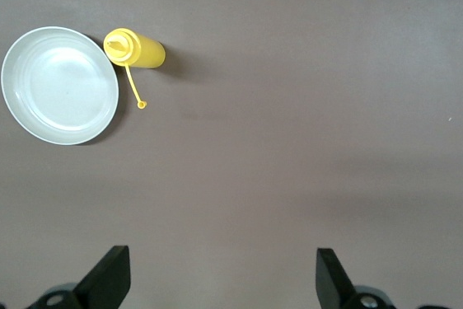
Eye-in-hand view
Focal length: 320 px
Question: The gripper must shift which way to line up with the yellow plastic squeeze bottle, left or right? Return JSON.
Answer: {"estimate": "left"}

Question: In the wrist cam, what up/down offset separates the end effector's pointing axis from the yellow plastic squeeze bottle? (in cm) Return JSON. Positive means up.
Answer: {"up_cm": 14.5}

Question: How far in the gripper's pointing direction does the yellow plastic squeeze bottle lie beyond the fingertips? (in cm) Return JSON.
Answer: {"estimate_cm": 26.0}

